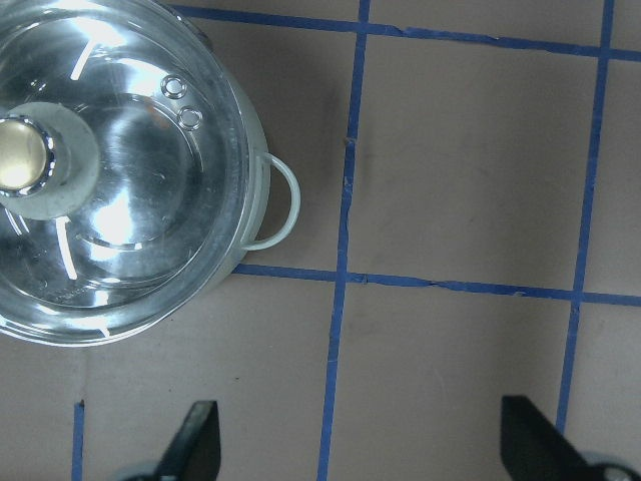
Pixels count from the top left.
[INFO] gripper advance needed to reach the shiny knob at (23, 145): 4.0 inches
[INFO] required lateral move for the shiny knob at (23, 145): left
